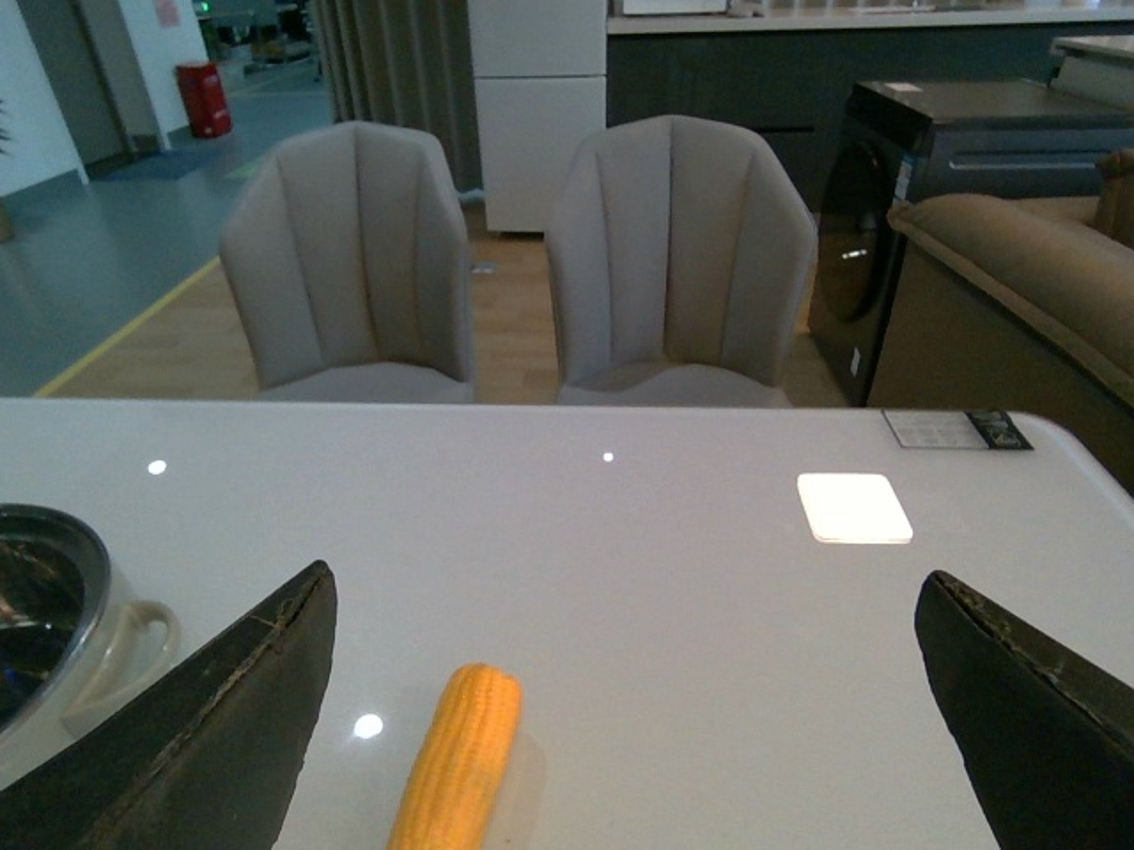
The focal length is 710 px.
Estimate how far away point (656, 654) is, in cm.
51.1
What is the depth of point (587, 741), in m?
0.448
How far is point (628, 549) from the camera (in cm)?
61.1
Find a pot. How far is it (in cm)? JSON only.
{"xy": [84, 650], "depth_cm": 35.5}
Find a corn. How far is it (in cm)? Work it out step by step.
Pixel: (463, 760)
Edge pixels: (420, 751), (501, 777)
Size in pixels = √((501 − 420)² + (777 − 751)²) = 85 px
Actual size ≈ 4.7 cm
Depth = focal length × actual size ÷ size in pixels = 710 × 4.7 ÷ 85 = 39.3 cm
